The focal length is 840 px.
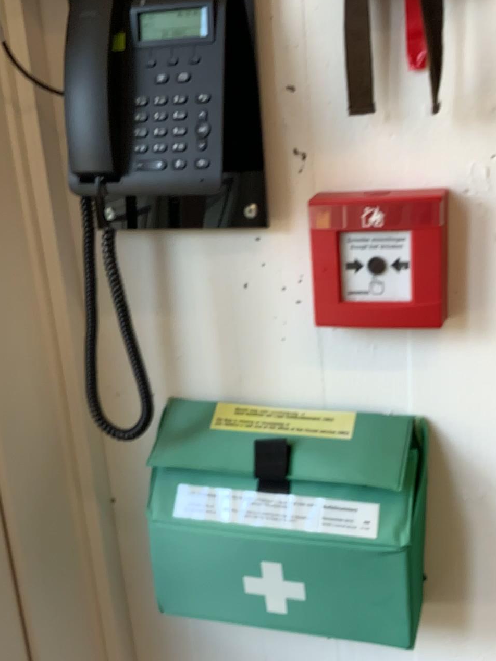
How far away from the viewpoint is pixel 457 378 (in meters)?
0.89

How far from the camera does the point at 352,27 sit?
804mm

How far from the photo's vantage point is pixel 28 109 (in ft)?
2.98

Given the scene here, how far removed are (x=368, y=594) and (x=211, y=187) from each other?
457mm

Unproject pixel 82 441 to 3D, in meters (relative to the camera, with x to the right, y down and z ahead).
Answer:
(-0.20, 0.14, 1.04)

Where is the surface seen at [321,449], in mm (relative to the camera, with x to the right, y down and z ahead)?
(78, 127, 891)

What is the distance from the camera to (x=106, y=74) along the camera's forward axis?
0.81m

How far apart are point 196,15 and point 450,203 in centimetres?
30

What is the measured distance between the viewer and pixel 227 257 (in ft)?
3.05

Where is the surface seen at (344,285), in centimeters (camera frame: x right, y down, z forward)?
(10, -5, 86)

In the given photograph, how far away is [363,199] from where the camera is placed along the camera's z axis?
836 mm

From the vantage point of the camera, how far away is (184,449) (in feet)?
3.11

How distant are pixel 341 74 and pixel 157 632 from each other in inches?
29.7

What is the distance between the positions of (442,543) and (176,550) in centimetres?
31

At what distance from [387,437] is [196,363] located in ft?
0.79

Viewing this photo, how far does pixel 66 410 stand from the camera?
1.01m

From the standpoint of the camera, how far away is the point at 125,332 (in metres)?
0.93

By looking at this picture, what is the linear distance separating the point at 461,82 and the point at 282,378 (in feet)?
1.19
